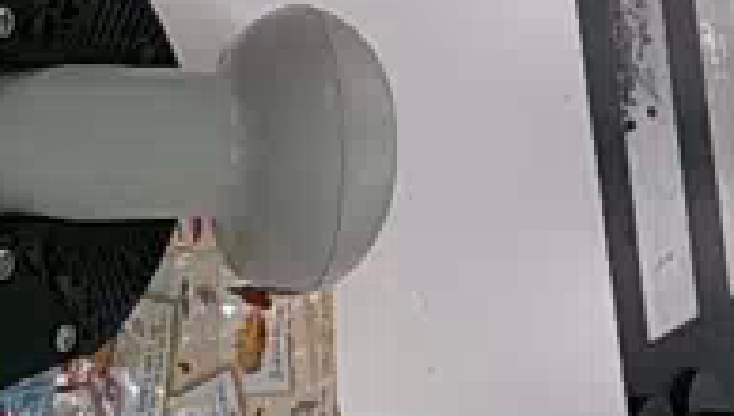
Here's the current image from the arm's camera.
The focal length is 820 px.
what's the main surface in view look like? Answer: Plain, pale and flat
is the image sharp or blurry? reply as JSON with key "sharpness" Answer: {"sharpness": "blurry"}
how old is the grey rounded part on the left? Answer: Can't tell its age from a photo.
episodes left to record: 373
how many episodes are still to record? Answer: 373 episodes
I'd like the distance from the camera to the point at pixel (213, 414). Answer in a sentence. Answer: As far as I can tell, the point at pixel (213, 414) is 0.26 metres from the camera.
